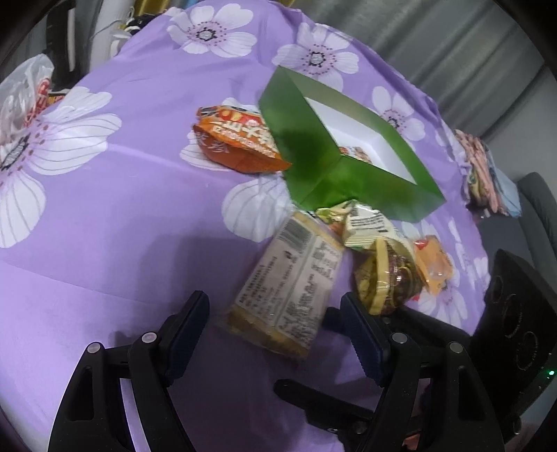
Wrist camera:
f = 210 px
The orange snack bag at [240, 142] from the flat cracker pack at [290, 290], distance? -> Approx. 0.112 meters.
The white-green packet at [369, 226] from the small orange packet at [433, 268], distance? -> Approx. 0.154 meters.
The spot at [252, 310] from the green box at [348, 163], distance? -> Approx. 0.123 meters.
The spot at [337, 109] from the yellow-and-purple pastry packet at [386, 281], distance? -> Approx. 0.301 meters.
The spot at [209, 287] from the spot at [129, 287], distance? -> Approx. 0.048 meters.
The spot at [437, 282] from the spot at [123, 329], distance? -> Approx. 0.324 meters.
